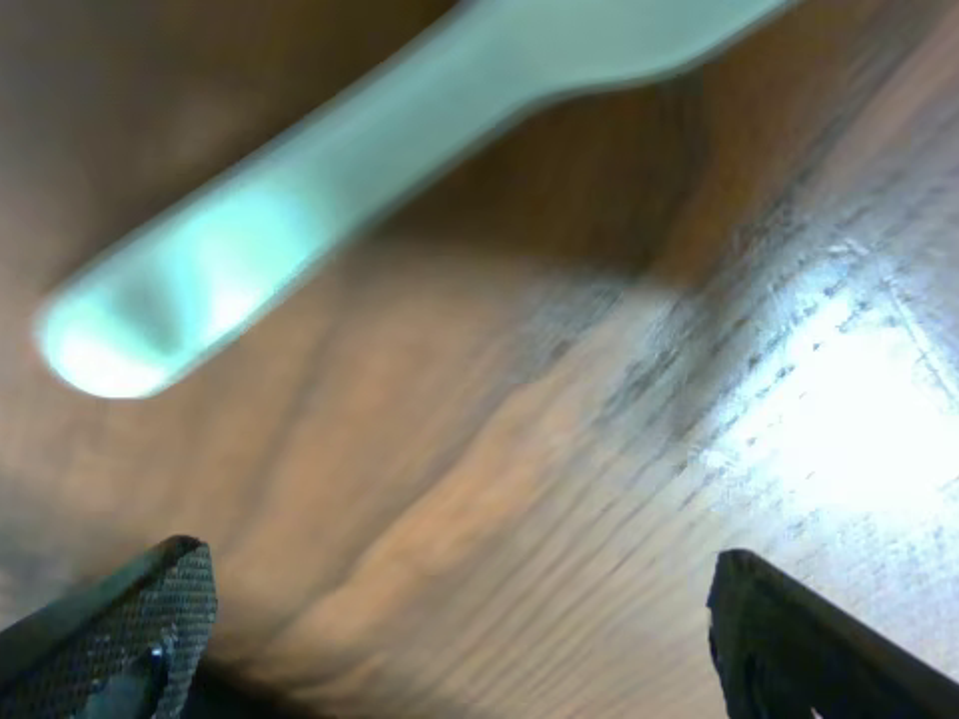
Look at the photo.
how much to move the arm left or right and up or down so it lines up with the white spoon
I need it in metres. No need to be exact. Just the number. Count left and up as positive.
(0.05, 0.03)

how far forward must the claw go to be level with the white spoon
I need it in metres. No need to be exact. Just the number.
0.04

